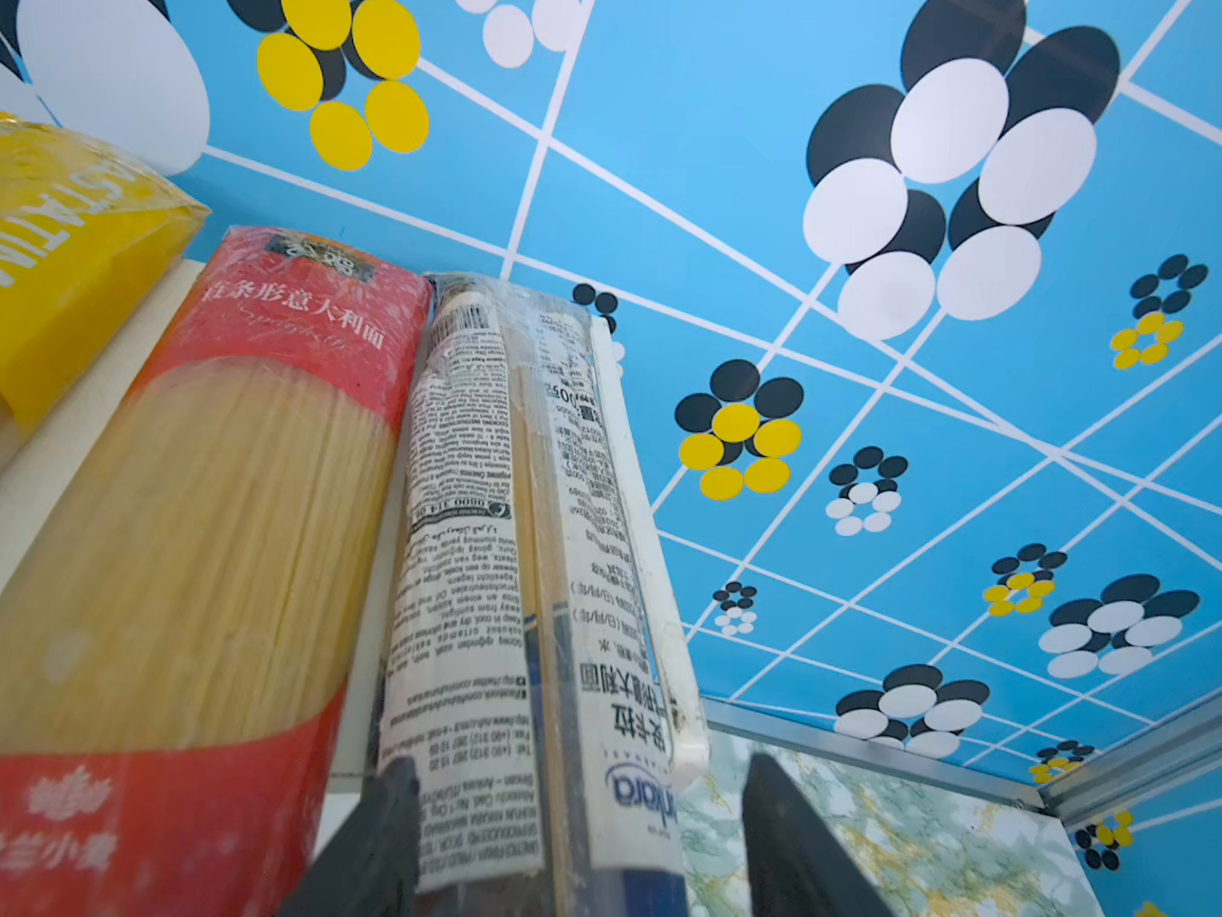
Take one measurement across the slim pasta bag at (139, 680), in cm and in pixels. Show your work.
Real size ≈ 7.6 cm
Endpoints: (1, 594), (322, 794)
Apparent size = sqrt((322 - 1)^2 + (794 - 594)^2) = 378 px
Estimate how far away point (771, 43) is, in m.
0.298
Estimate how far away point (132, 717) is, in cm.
11.0
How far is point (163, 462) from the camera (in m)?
0.155
